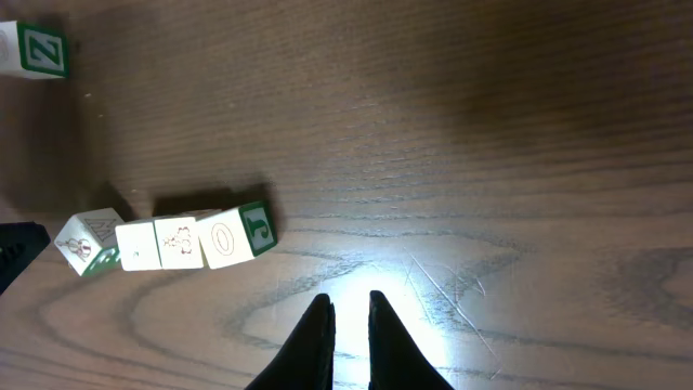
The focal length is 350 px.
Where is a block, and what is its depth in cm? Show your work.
Pixel: (33, 44)
Edges: (34, 26), (34, 78)
Apparent span = 78 - 26 = 52 px
Actual span ≈ 3.3 cm
Distance = focal length · actual span / apparent span = 350 · 3.3 / 52 = 22.2 cm
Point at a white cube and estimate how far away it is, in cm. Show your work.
Pixel: (236, 231)
Edges: (202, 245), (273, 224)
Apparent span = √((273 - 202)² + (245 - 224)²) = 74 px
Actual span ≈ 4.2 cm
Distance = focal length · actual span / apparent span = 350 · 4.2 / 74 = 19.9 cm
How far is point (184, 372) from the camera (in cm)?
25.5
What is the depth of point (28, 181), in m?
0.274
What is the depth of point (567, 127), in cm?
17.0
